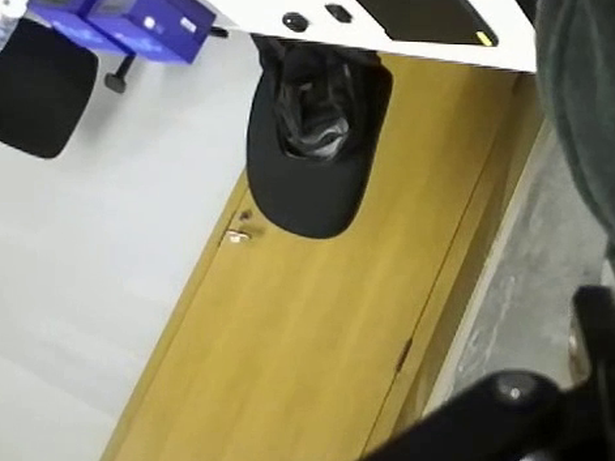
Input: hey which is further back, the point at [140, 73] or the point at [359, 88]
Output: The point at [140, 73]
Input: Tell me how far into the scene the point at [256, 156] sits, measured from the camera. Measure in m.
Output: 2.46 meters
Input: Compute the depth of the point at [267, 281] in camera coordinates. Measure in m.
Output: 3.12 meters
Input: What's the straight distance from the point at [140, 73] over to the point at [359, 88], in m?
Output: 2.08 meters
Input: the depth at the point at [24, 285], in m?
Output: 3.95 meters
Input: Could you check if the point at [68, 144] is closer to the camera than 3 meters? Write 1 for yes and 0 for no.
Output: 0
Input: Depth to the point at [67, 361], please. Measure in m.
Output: 3.63 meters
